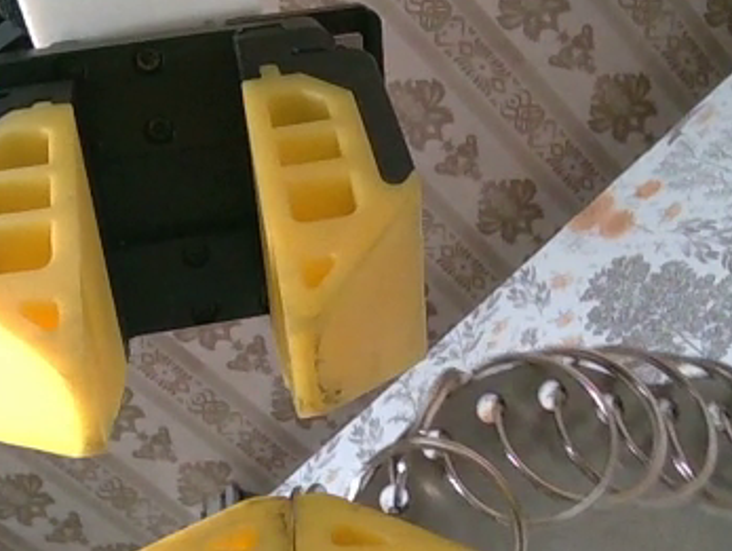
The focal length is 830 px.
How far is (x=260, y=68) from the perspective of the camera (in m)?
0.155

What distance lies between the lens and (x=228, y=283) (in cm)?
18.9

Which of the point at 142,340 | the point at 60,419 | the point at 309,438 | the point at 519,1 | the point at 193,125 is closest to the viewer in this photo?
the point at 60,419

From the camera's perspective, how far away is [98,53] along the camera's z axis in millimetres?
161

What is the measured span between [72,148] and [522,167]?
2.282ft

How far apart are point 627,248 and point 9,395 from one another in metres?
0.620

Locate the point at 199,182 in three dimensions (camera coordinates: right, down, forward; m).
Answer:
(-0.037, -0.020, 0.178)

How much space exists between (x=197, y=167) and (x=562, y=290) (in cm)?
56.4

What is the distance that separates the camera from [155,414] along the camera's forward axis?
832 millimetres

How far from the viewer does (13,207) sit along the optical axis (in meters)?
0.133

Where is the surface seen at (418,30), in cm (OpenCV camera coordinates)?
(4.6, -21.7, 72.8)

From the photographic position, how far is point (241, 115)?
173mm

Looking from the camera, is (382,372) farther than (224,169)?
No

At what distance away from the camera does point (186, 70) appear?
16.6cm

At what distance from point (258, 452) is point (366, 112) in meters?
0.766

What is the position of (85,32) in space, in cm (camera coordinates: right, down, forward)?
(-6.2, -5.3, 17.3)

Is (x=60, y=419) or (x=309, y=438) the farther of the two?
(x=309, y=438)

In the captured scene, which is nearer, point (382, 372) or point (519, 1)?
point (382, 372)

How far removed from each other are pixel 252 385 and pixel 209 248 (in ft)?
2.201

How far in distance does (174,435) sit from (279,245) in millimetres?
766

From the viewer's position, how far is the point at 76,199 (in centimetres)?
13.1

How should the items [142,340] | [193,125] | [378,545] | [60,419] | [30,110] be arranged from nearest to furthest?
[378,545] → [60,419] → [30,110] → [193,125] → [142,340]

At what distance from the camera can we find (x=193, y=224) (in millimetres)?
183
